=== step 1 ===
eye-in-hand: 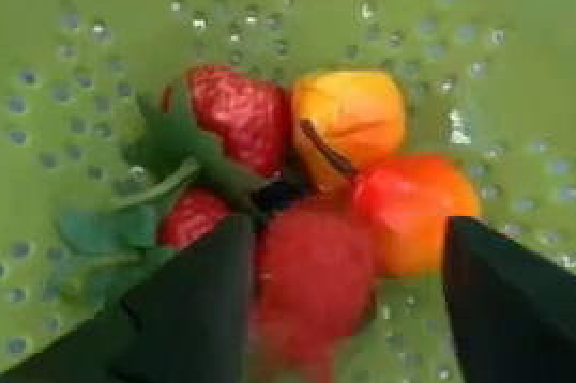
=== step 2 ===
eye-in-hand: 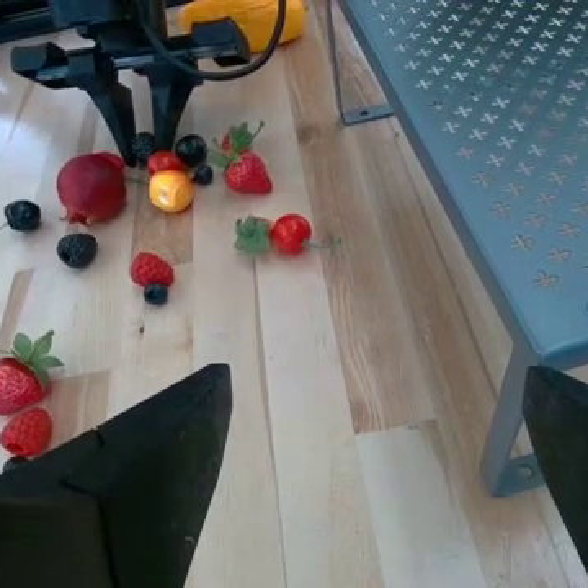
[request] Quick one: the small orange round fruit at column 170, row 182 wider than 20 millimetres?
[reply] Yes
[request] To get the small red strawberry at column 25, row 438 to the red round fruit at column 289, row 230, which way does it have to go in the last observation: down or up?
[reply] Up
